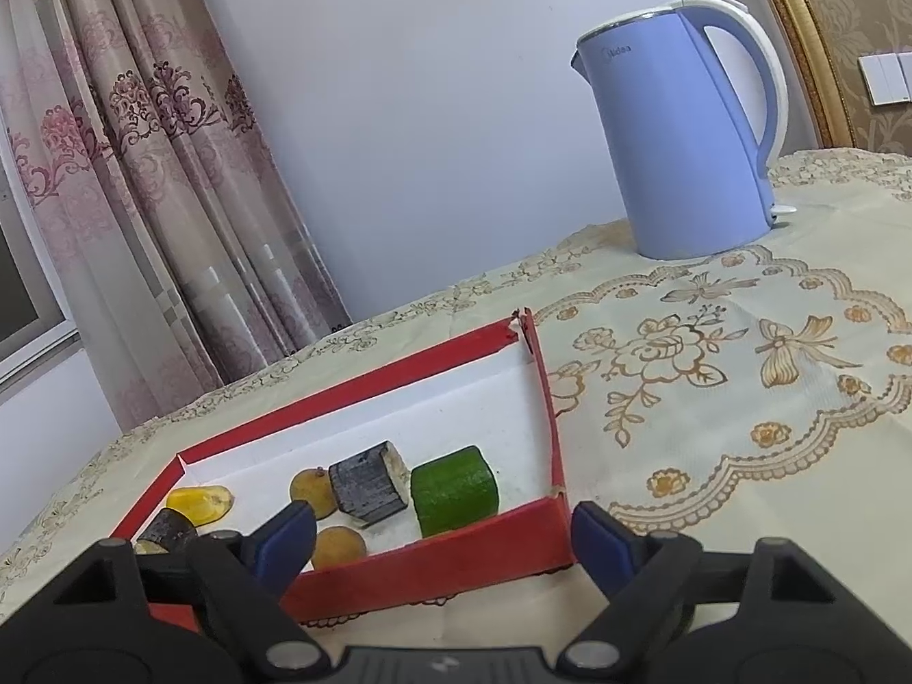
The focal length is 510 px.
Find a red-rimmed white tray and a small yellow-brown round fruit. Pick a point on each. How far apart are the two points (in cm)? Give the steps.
Red-rimmed white tray: at (479, 387), depth ≈ 33.7 cm
Small yellow-brown round fruit: at (308, 487), depth ≈ 27.2 cm
Offset in the image plane ≈ 11.3 cm
Depth offset = 33.7 − 27.2 = 6.5 cm
Distance = √(offset in the image plane² + depth offset²) = √(11.3² + 6.5²) = 13.0 cm
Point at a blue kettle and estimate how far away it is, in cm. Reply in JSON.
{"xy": [689, 159], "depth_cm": 37.6}
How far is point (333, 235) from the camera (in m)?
1.33
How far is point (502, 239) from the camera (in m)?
1.15
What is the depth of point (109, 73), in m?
0.76
